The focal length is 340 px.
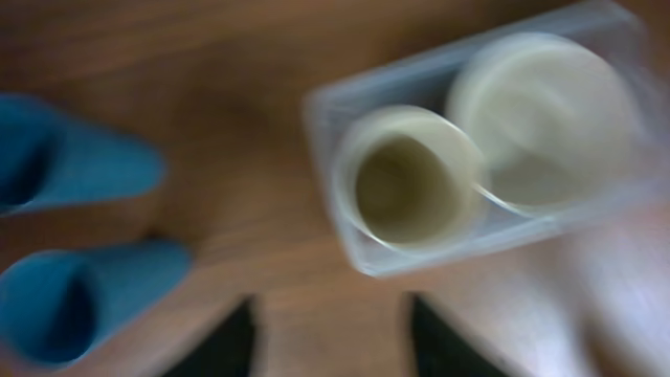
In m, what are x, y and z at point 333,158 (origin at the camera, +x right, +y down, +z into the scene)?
(-0.003, -0.038, 0.423)

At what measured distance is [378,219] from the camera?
40.9 centimetres

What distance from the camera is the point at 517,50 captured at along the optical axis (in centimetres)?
32.8

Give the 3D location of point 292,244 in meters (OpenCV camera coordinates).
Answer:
(-0.054, 0.069, 0.426)

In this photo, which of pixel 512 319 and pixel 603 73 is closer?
pixel 603 73

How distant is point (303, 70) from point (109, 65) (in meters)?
0.252

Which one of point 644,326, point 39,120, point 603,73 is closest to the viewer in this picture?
point 39,120

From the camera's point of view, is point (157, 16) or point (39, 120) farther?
point (157, 16)

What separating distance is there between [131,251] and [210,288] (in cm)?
12.2

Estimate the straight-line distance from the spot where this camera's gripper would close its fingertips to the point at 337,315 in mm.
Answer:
351

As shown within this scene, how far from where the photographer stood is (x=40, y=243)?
1.432 ft

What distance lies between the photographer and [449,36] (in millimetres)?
420

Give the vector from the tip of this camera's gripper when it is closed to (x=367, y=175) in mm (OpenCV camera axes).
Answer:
(40, -51, 320)

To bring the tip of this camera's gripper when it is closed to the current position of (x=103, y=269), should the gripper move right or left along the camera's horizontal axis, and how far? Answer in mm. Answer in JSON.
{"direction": "left", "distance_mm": 190}

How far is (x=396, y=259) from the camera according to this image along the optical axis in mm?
422

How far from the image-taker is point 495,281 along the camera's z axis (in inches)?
16.45

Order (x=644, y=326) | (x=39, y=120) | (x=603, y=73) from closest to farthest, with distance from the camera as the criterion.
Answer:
(x=39, y=120)
(x=603, y=73)
(x=644, y=326)

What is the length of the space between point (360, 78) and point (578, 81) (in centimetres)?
23.6

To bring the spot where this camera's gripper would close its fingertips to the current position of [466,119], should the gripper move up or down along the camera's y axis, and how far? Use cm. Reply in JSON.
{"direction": "up", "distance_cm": 10.5}

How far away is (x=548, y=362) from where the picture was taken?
1.364ft

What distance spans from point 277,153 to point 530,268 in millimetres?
344

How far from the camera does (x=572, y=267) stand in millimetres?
415

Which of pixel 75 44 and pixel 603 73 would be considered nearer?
pixel 603 73

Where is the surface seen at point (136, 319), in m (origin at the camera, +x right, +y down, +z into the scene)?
(-0.256, 0.167, 0.432)

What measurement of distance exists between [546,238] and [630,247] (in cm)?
10.2

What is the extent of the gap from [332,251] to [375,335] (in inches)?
4.62

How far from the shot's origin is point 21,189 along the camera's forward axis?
12.03 inches
